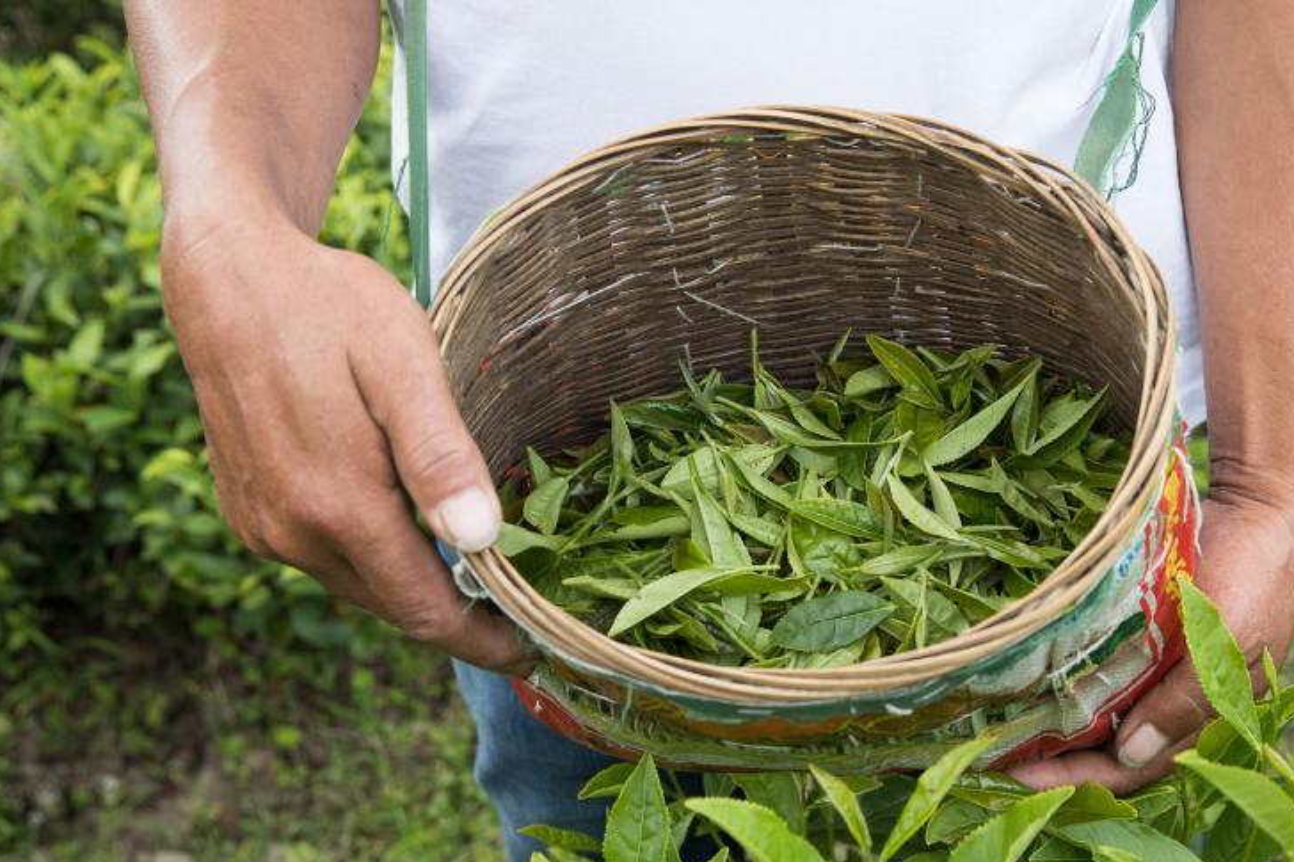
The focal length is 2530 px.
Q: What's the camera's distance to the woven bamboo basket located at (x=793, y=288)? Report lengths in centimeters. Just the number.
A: 101.1
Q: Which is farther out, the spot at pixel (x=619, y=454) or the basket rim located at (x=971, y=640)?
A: spot at pixel (x=619, y=454)
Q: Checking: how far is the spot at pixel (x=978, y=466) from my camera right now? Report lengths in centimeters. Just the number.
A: 99.4
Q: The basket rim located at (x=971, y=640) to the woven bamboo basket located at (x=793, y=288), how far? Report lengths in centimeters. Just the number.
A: 27.1
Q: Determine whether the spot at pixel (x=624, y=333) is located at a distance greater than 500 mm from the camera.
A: yes
